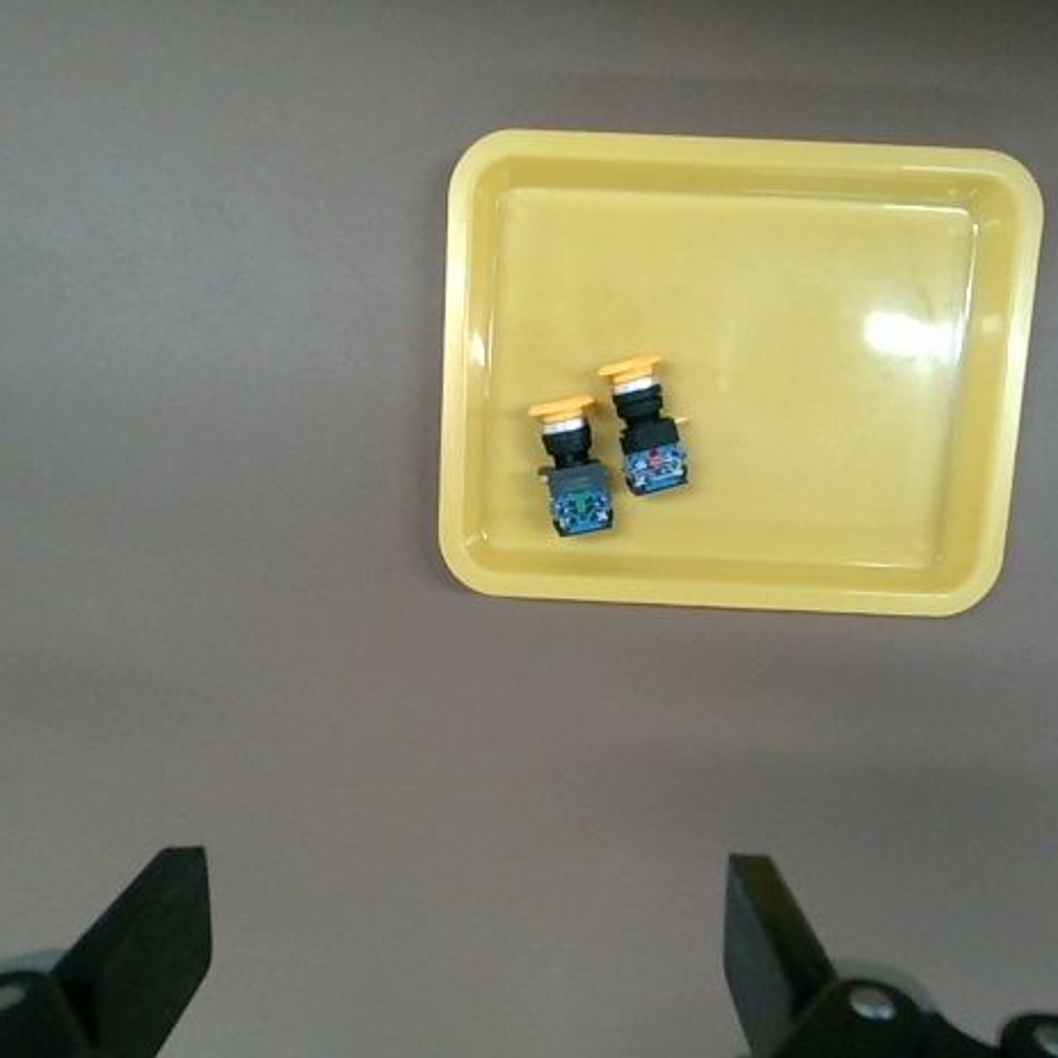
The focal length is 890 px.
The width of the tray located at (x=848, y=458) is 33.4cm.
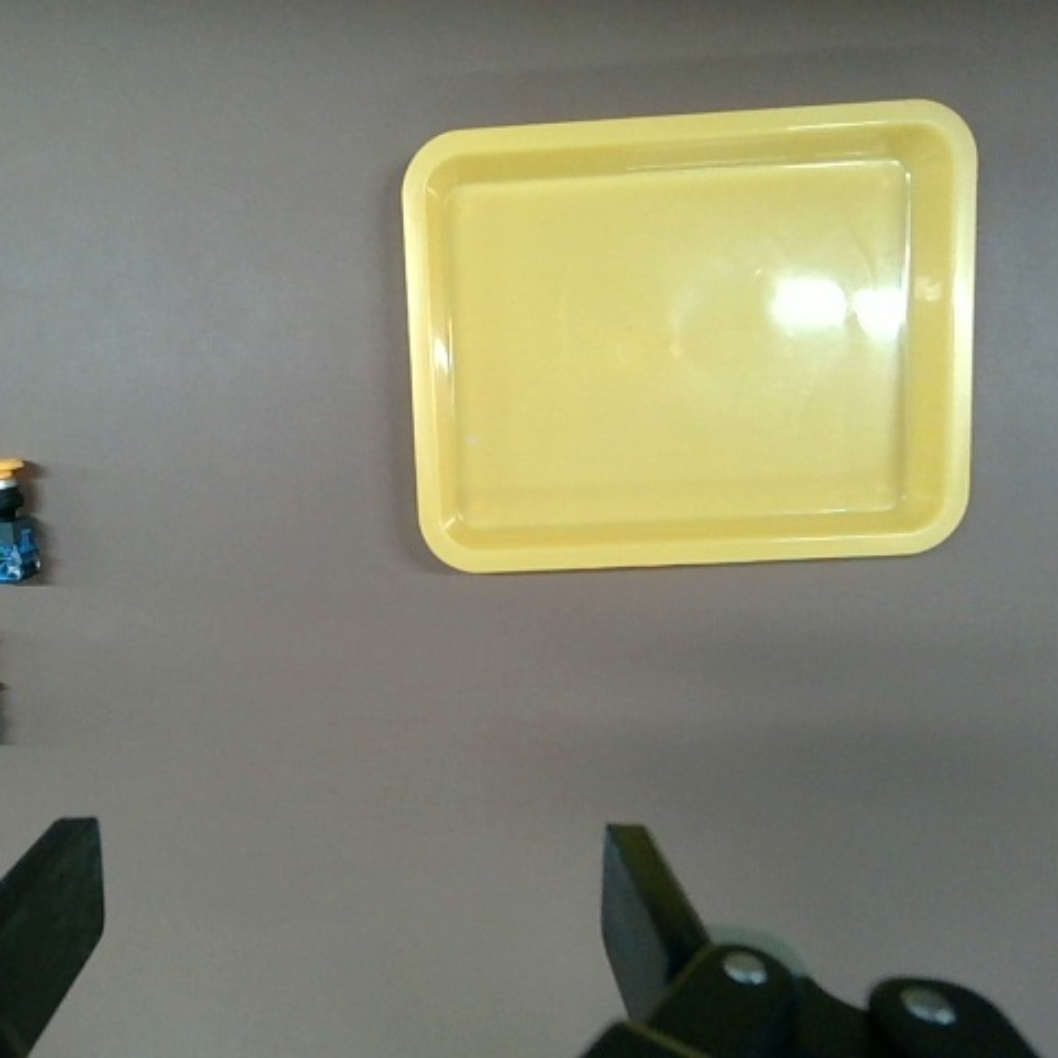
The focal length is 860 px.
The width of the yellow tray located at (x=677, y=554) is 33.5cm.
